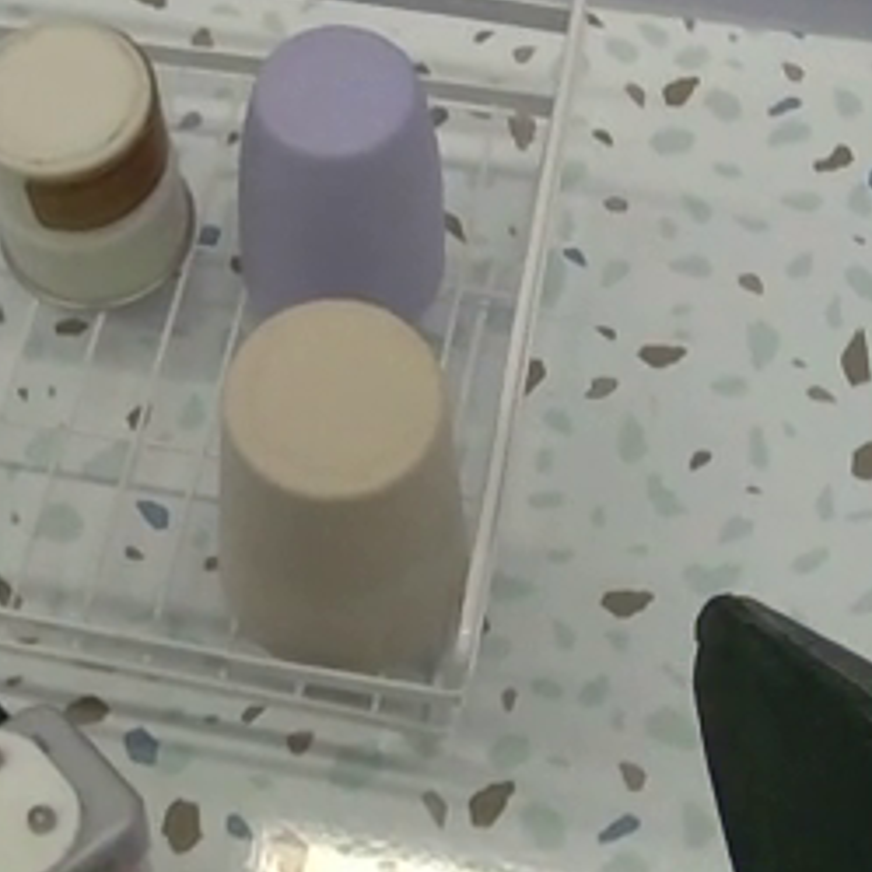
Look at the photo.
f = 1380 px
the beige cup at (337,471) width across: 0.065 metres
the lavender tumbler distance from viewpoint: 0.431 metres
